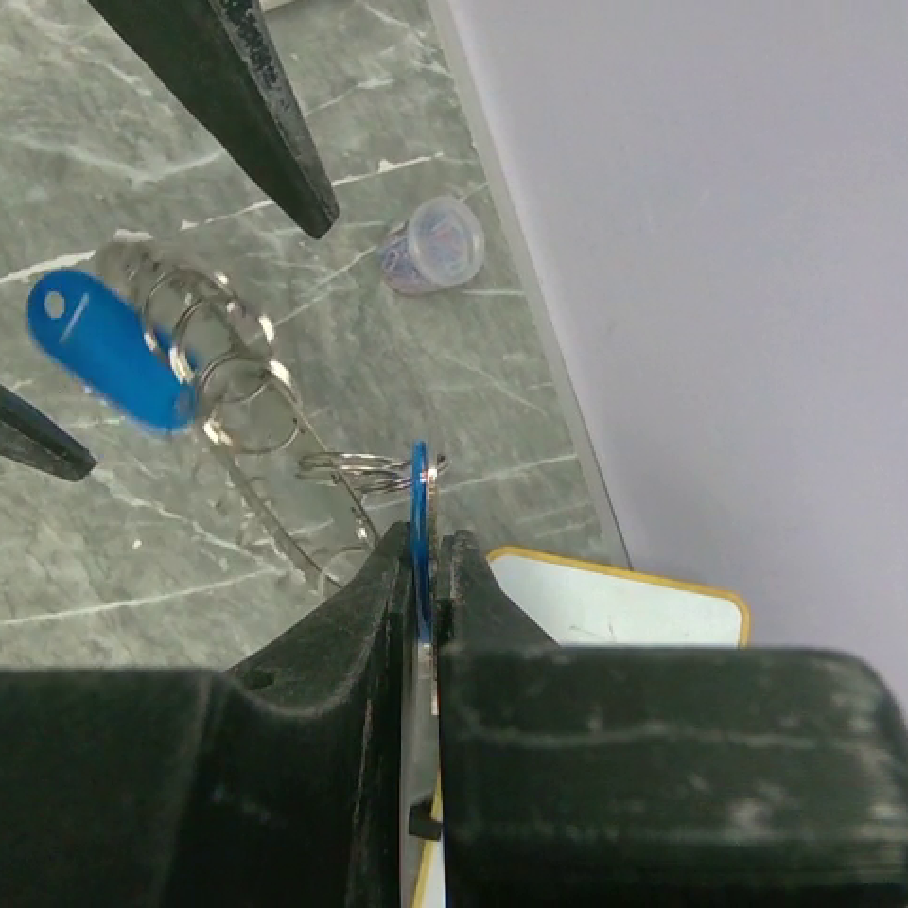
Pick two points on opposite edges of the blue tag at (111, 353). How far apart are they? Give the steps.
Physical size ≈ 1.8 cm
Edge pixels: (88, 384), (138, 320)
Size in the image = sqrt((138 - 88)^2 + (384 - 320)^2) = 81 px
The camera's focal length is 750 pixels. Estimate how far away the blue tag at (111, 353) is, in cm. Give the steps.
Distance = focal length * physical size / size in the image = 750 * 1.8 / 81 = 16.7 cm
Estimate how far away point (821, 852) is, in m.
0.03
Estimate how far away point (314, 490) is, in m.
0.51
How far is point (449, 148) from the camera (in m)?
0.57
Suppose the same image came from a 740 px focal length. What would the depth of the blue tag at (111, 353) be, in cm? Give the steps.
Distance = focal length * physical size / size in the image = 740 * 1.8 / 81 = 16.4 cm
